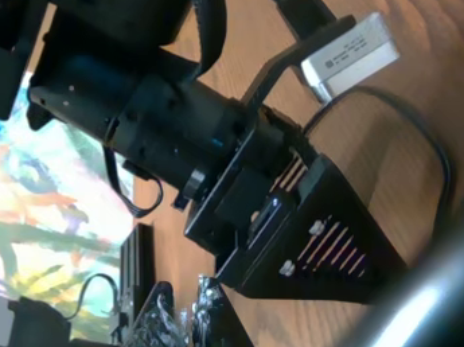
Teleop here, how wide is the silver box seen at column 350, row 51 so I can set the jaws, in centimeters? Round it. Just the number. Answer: 2
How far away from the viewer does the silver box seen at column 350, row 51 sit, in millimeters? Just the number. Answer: 198
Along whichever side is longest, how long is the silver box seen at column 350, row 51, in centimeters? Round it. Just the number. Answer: 4
